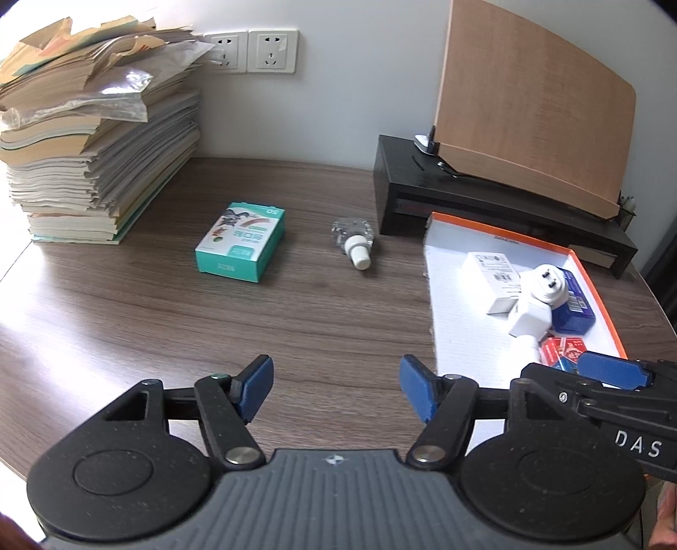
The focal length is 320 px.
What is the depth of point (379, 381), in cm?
25.8
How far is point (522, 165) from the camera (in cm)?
39.0
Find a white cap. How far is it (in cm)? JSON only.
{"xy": [353, 239], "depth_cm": 34.9}
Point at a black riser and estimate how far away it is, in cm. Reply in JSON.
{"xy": [486, 199], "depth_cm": 36.8}
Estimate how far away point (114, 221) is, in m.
0.324
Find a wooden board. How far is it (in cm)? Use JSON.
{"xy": [533, 102], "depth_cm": 33.8}
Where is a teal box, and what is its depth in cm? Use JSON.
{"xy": [240, 241], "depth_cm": 31.8}
